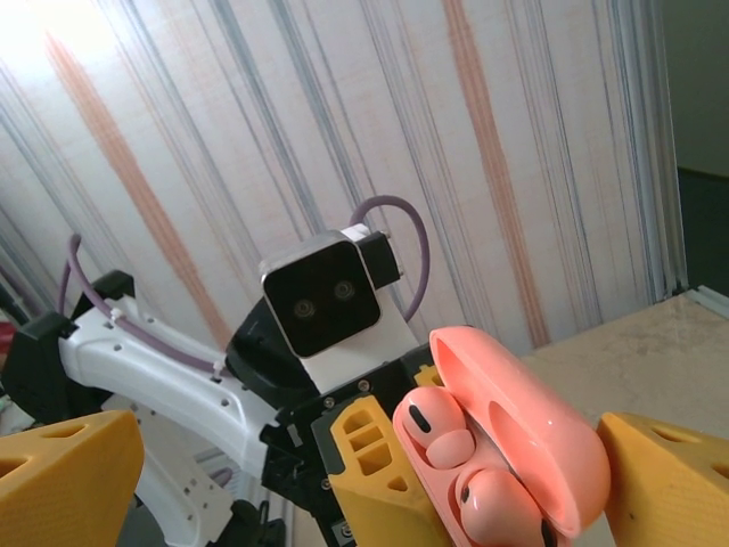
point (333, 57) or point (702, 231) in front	Point (333, 57)
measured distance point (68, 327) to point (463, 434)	35.4 centimeters
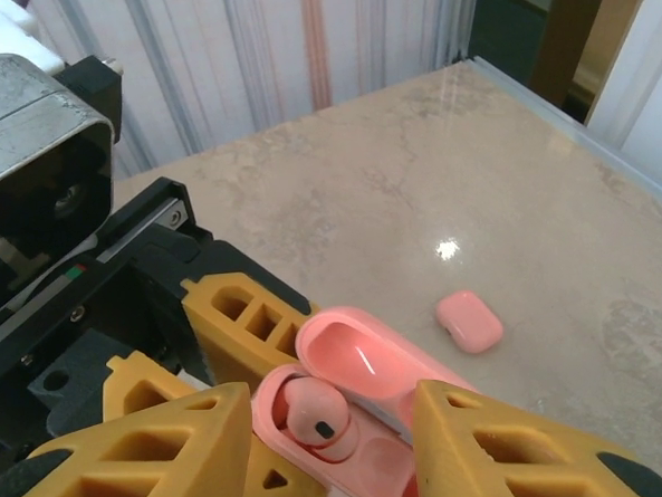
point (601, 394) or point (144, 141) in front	Point (601, 394)
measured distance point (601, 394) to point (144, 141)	64.4 centimeters
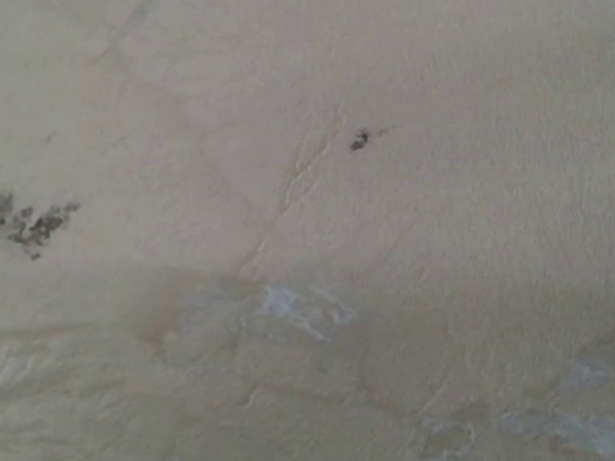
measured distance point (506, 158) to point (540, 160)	0.9 centimeters
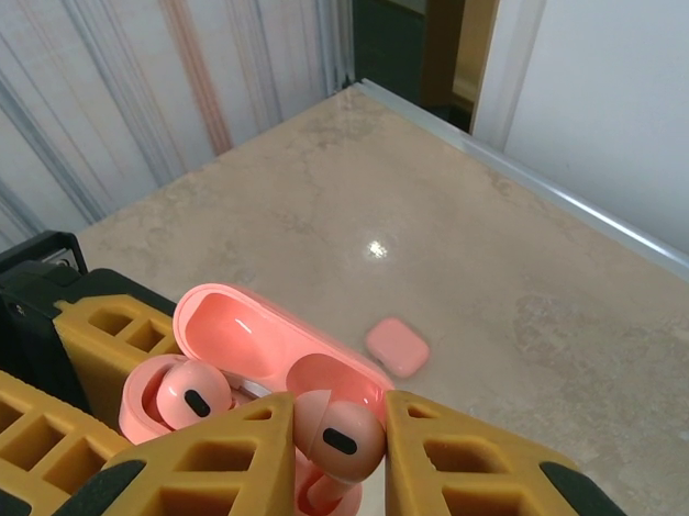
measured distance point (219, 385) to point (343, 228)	45.8 centimeters
